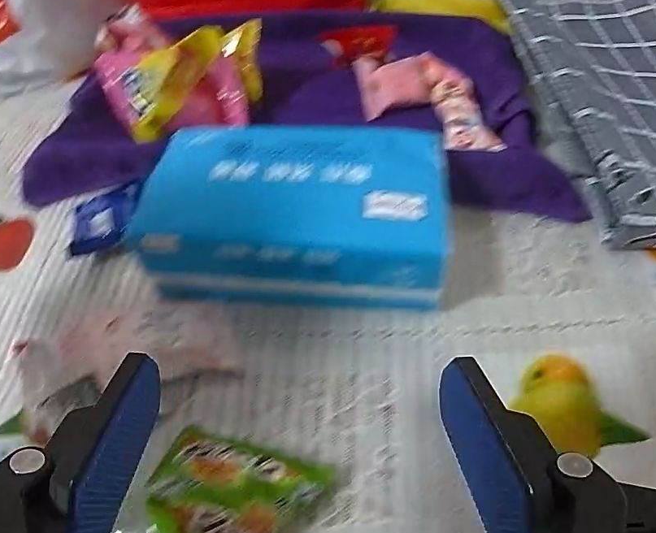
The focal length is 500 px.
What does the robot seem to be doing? It seems to be getting ready to pick up one of the items on the white cloth, though which one isn't clear.
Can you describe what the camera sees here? A two-fingered gripper with blue pads is open above a white textured cloth. In front of it are a blue box, a purple cloth and several small colourful wrapped packets. A grey item with a white grid pattern lies at the upper right.
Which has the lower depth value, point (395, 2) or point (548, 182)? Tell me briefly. Point (548, 182), it seems.
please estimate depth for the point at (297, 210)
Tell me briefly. Maybe 9.0 in.
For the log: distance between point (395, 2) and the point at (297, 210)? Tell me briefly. Somewhere around 11.9 in.
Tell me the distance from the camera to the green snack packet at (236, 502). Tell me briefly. Roughly 6.4 in from the viewpoint.
